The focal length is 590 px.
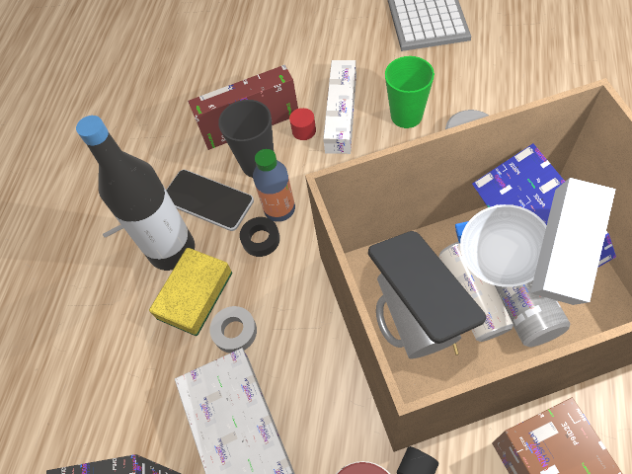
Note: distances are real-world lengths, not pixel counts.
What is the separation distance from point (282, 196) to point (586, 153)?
43.5 centimetres

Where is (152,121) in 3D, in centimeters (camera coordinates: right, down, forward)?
(-29.4, -20.7, 105.7)

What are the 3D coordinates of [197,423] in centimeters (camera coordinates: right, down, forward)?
(-15.2, 23.8, 75.1)

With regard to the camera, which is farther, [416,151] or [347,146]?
[347,146]

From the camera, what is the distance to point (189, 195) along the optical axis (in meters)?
0.96

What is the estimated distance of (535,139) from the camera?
2.586ft

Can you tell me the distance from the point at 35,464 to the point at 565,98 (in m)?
0.84

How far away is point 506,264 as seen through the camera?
715mm

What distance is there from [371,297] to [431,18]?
0.57 m

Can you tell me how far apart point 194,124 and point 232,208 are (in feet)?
0.67

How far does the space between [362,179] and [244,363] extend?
291 millimetres

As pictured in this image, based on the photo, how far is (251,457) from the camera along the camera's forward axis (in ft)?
2.38

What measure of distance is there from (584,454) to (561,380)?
0.09 metres

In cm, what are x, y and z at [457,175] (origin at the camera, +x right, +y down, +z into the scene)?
(19.5, -8.5, 80.2)

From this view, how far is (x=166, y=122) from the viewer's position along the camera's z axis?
1053 mm

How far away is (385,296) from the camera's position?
73.5cm

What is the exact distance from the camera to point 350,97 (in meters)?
0.99

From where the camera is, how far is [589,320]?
0.81 m

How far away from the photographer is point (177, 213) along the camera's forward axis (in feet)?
2.77
